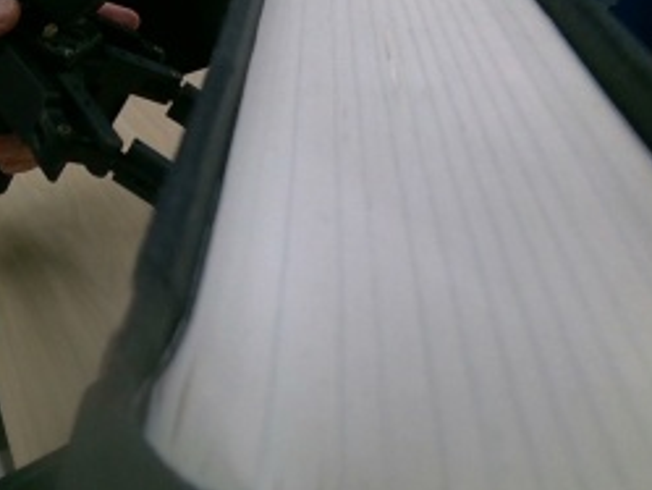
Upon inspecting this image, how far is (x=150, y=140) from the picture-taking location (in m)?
0.451

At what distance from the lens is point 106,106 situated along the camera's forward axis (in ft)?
0.997

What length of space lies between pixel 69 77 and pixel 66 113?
0.069 feet

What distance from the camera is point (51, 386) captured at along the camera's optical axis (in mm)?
280

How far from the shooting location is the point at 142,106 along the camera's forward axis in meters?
0.493

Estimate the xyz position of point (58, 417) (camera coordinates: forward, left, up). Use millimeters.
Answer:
(265, 127, -82)

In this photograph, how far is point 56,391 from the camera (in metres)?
0.278

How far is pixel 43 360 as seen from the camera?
293 millimetres

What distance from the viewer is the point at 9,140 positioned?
0.279m

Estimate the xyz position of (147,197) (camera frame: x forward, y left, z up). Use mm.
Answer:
(262, 82, 22)

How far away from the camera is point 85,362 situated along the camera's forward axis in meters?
0.290

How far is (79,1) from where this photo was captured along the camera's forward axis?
250 mm

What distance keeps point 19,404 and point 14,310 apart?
0.230ft

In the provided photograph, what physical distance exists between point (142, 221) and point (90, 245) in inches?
1.42

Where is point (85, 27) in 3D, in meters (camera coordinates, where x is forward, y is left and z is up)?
(0.277, 0.117, 0.106)
